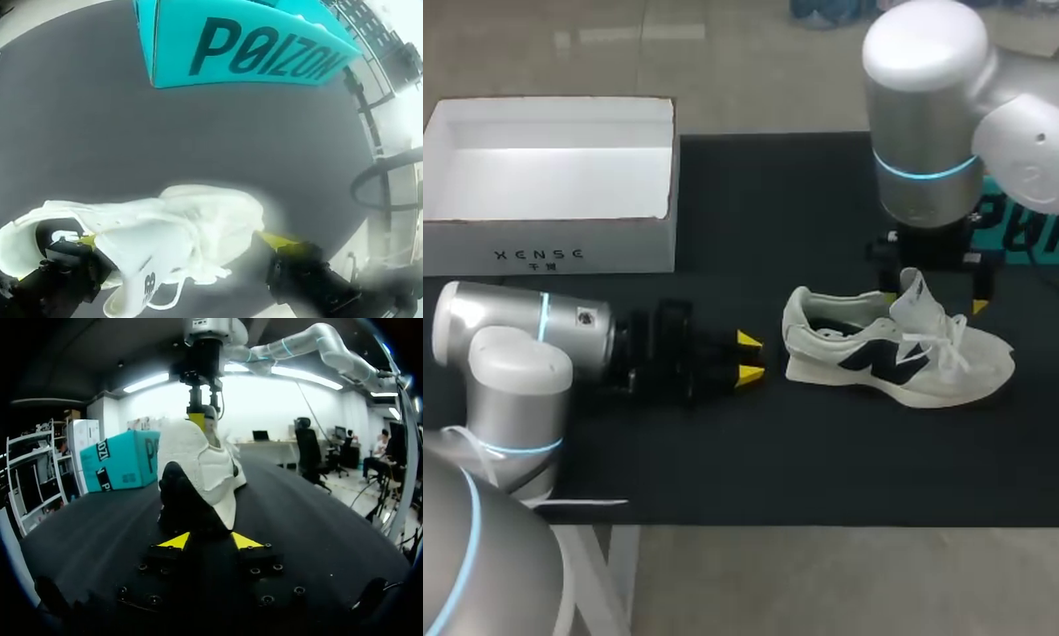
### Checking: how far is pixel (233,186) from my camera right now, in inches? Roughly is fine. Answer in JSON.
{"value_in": 10}

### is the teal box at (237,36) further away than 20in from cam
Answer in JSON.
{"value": false}

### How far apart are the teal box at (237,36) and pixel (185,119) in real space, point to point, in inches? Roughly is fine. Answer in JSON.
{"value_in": 5}

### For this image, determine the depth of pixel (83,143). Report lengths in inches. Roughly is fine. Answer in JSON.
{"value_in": 8}

